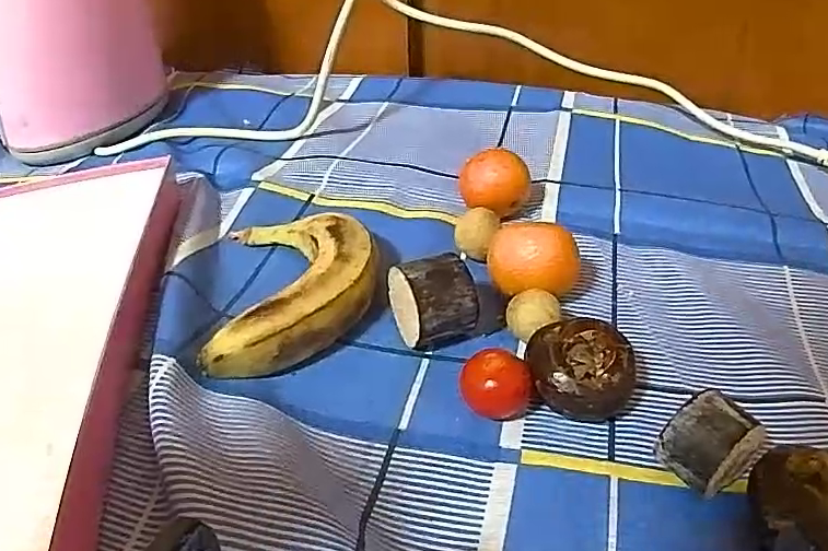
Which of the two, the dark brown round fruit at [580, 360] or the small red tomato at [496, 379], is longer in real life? The dark brown round fruit.
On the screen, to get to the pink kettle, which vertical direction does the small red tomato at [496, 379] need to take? Up.
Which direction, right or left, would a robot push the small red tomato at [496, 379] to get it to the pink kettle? Left.
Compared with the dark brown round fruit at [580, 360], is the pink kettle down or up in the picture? Up.
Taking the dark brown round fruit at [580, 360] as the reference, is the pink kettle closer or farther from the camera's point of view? Farther.
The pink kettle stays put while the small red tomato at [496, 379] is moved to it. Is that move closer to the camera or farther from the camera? Farther.
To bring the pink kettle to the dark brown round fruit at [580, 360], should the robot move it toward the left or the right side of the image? Right.
